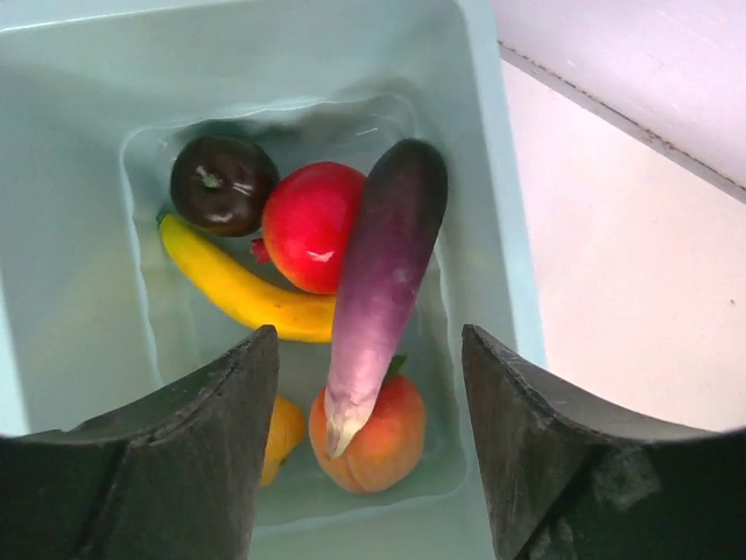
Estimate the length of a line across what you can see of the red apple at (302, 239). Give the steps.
True size ≈ 7.3 cm
Edges: (291, 283), (324, 161)
Size in pixels = √((324 − 291)² + (283 − 161)²) = 126 px
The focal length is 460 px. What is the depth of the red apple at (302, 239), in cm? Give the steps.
Distance = focal length × true size / size in pixels = 460 × 7.3 / 126 = 26.7 cm
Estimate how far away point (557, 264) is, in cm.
32.9
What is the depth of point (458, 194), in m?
0.222
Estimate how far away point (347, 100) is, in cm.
27.5
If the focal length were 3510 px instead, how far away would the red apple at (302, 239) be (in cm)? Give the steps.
Distance = focal length × true size / size in pixels = 3510 × 7.3 / 126 = 203.4 cm
